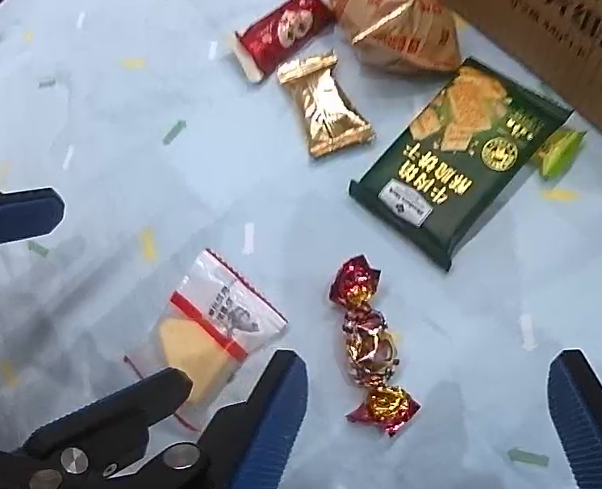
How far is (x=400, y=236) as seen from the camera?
198 mm

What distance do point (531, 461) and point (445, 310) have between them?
67mm

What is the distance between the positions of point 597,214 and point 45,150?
283mm

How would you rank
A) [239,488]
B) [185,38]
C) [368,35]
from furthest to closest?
[185,38]
[368,35]
[239,488]

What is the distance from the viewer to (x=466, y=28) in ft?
0.77

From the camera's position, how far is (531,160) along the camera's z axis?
20.1cm

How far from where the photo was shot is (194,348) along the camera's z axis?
18.7 centimetres

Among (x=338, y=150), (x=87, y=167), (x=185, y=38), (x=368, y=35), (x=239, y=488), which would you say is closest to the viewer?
(x=239, y=488)

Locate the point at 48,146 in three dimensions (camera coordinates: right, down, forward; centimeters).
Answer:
(-14.5, -5.1, 25.1)

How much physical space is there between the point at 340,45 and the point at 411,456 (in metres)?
0.19

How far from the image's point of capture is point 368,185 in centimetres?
19.6

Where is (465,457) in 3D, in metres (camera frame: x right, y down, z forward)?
(0.056, 0.079, 0.162)

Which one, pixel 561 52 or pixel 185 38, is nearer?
pixel 561 52

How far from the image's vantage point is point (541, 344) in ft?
0.56

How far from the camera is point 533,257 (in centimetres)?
18.5

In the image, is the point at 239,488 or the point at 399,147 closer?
the point at 239,488

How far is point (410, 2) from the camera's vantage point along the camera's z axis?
0.19 metres

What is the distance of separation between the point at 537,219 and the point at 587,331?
0.05 m

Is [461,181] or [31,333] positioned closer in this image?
[461,181]

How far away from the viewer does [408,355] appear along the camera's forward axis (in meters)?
0.18

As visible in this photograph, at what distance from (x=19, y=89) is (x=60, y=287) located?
0.489 feet

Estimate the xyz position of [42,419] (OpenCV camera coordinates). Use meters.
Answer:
(-0.122, 0.077, 0.194)

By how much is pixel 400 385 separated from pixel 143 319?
109mm
